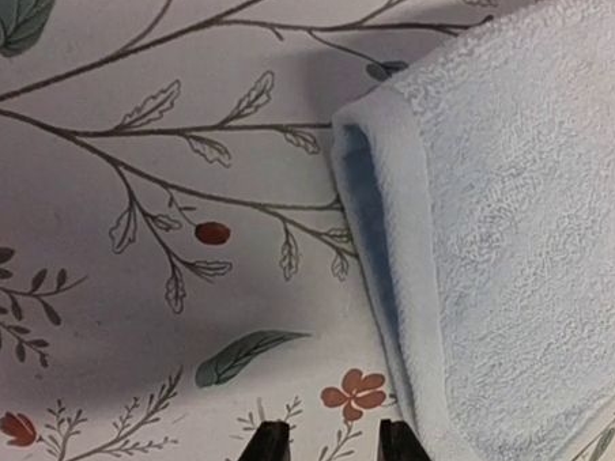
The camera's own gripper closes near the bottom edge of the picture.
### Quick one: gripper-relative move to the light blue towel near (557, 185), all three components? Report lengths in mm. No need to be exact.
70 millimeters right, 35 millimeters up, 61 millimeters forward.

